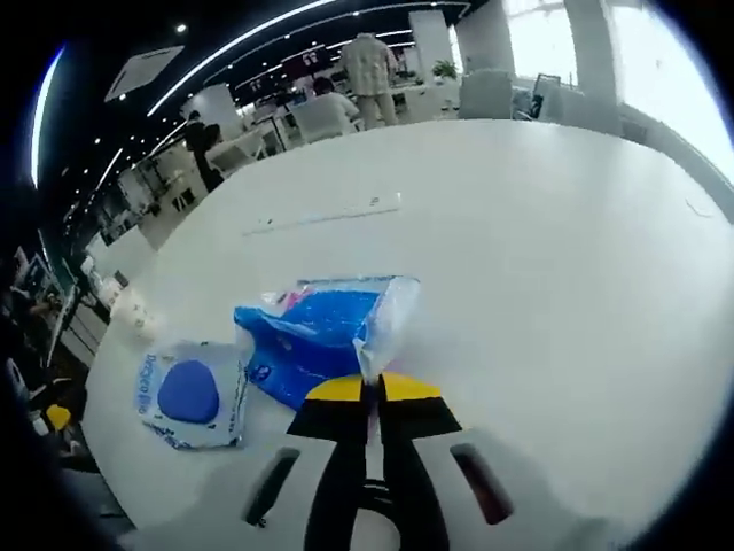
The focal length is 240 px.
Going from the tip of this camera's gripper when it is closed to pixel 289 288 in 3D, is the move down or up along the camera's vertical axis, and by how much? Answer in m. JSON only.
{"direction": "up", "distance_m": 0.036}

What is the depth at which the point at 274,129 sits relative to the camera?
2803mm

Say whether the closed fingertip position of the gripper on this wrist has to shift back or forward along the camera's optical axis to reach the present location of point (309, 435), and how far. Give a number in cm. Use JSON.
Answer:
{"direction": "back", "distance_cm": 6.3}

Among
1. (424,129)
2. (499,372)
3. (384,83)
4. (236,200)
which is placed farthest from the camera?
(384,83)

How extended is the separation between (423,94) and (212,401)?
2.887 metres

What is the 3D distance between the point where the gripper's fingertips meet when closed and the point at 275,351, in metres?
0.089

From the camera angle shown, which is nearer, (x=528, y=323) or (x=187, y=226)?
(x=528, y=323)

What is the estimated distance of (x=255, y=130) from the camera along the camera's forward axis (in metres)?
2.604

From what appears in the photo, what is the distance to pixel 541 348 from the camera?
0.509 ft

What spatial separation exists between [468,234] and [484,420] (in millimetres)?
205

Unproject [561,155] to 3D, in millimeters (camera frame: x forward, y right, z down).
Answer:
(393, 451, -277)

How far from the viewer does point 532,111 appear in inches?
54.82

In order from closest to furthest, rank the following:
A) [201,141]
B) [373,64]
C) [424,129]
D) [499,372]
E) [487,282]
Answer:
[499,372], [487,282], [424,129], [373,64], [201,141]

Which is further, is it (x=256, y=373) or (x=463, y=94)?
(x=463, y=94)

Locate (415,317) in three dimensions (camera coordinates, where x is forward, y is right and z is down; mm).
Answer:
(210, 39, 40)

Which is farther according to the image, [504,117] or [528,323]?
[504,117]

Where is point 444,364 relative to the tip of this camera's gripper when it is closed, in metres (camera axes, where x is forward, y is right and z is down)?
(0.045, 0.045, 0.016)

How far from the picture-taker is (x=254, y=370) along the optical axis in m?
0.172

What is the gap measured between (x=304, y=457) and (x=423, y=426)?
4.0 cm

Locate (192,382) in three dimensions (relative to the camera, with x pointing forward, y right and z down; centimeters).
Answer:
(18.6, -19.1, 11.8)

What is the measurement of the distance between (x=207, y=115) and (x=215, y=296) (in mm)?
5777

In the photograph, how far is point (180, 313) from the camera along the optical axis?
0.953 feet

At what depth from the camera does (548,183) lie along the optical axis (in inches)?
12.54

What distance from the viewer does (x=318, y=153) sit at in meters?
0.688

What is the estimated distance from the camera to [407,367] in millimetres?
178

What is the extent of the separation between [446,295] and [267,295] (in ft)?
0.661

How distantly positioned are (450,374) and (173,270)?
21.90 inches
